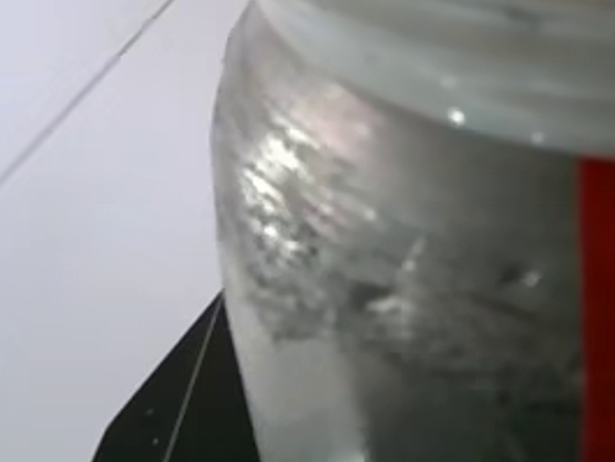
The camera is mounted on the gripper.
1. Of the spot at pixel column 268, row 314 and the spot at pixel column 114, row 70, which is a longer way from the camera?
spot at pixel column 114, row 70
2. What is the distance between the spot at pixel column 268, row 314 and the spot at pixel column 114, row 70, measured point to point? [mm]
693
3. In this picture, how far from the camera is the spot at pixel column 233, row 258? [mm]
63
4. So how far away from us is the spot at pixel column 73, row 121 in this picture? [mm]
760
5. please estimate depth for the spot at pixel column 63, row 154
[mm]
776
